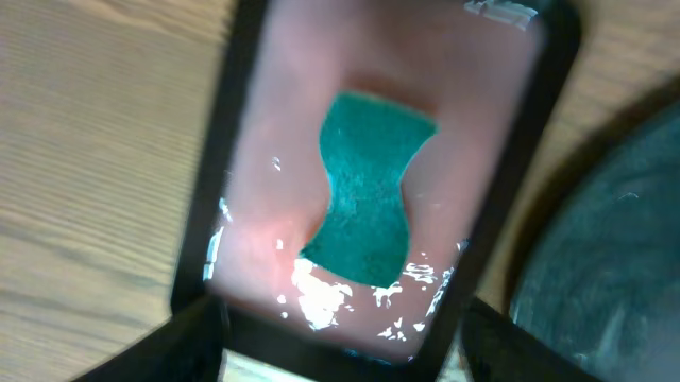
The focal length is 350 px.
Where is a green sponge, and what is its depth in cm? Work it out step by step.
Location: (366, 191)
Edge pixels: (344, 277), (385, 101)
Span in the image = √((385 − 344)² + (277 − 101)²) = 181 px
Real span ≈ 11.3 cm
Distance from the camera = focal length × real span ÷ span in the image = 350 × 11.3 ÷ 181 = 21.9 cm
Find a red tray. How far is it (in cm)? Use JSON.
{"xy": [266, 126], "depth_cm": 24.1}
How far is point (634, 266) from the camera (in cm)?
23.0
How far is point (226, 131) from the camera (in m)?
0.23
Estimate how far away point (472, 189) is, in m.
0.23
